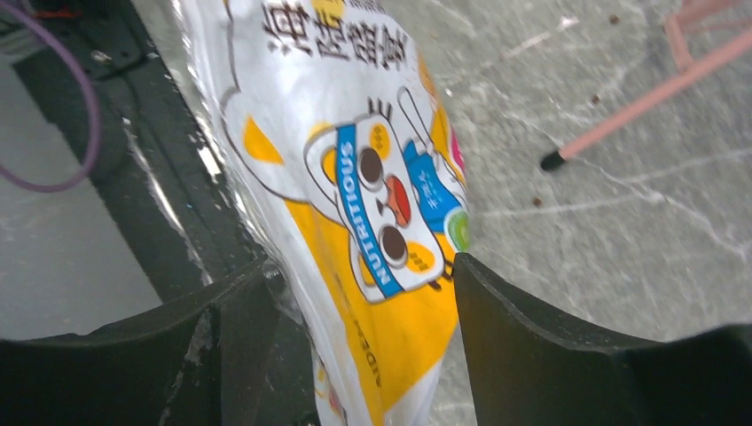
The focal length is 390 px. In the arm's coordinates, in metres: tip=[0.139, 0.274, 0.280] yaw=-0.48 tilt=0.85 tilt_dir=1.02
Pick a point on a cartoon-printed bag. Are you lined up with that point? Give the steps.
Cartoon-printed bag: at (291, 67)
Spot straight below the gripper: (356, 222)
Gap right in the picture ≈ -0.034 m
Gap up in the picture ≈ 0.083 m
Picture right, in the arm's axes = (cos(yaw), sin(yaw)) = (cos(-0.48), sin(-0.48)) = (0.887, -0.462)
Picture up, in the arm's axes = (-sin(yaw), cos(yaw)) = (0.462, 0.887)
Move = gap right · picture right + gap up · picture up = -0.034 · (0.887, -0.462) + 0.083 · (0.462, 0.887) = (0.008, 0.089) m
Target = tip + move = (0.139, 0.274) + (0.008, 0.089) = (0.147, 0.363) m
Distance to move = √(0.008² + 0.089²) = 0.089 m
Lined up (within 0.02 m)? 0.089 ≥ 0.02, so no
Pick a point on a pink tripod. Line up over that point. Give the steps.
Pink tripod: at (557, 157)
Spot straight below the gripper: (356, 222)
Gap right in the picture ≈ 0.219 m
Gap up in the picture ≈ 0.071 m
Picture right, in the arm's axes = (cos(yaw), sin(yaw)) = (cos(-0.48), sin(-0.48)) = (0.887, -0.462)
Picture up, in the arm's axes = (-sin(yaw), cos(yaw)) = (0.462, 0.887)
Move = gap right · picture right + gap up · picture up = 0.219 · (0.887, -0.462) + 0.071 · (0.462, 0.887) = (0.227, -0.038) m
Target = tip + move = (0.139, 0.274) + (0.227, -0.038) = (0.366, 0.236) m
Distance to move = √(0.227² + (-0.038)²) = 0.230 m
Lined up before the move (within 0.02 m)? 0.230 ≥ 0.02, so no
